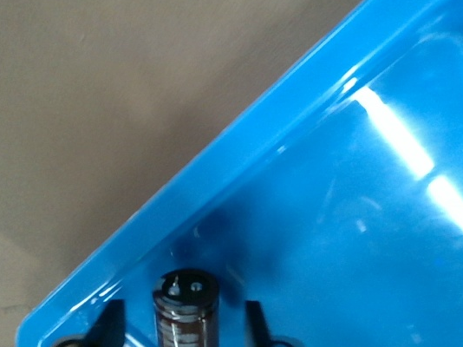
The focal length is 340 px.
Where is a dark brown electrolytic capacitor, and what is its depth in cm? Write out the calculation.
Location: (186, 323)
Edges: (156, 327), (218, 327)
Size in the image = 218 − 156 = 62 px
Real size ≈ 2.5 cm
Depth = focal length × real size / size in the image = 340 × 2.5 / 62 = 13.7 cm
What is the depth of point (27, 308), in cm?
19.7
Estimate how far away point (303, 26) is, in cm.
11.8
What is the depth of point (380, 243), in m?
0.142
